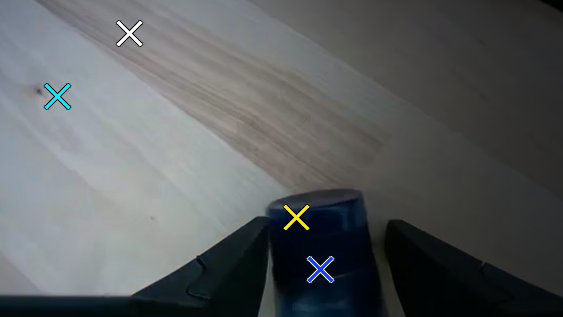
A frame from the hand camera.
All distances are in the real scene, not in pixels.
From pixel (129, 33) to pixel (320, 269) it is 102 millimeters.
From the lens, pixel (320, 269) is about 86 millimeters away.
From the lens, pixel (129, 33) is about 121 millimeters away.
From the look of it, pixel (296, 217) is 88 millimeters from the camera.
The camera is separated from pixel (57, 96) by 127 millimeters.
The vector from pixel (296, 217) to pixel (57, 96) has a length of 101 millimeters.
